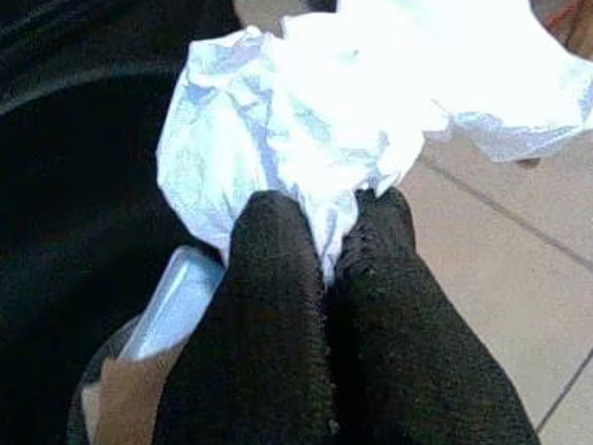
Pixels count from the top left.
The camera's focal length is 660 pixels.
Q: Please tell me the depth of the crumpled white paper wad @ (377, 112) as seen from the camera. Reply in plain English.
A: It's roughly 10.0 centimetres from the lens.
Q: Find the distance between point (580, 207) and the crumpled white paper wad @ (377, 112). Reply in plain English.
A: Around 57.9 centimetres, point to point.
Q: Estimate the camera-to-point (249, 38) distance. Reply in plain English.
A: The camera is 10.8 centimetres from point (249, 38).
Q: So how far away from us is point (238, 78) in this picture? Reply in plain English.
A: Somewhere near 10.4 centimetres.
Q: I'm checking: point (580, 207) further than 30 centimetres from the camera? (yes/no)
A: yes
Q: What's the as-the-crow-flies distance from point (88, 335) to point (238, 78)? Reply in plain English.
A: Approximately 42.3 centimetres.
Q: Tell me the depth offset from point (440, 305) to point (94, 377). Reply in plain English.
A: Around 41.0 centimetres, I think.
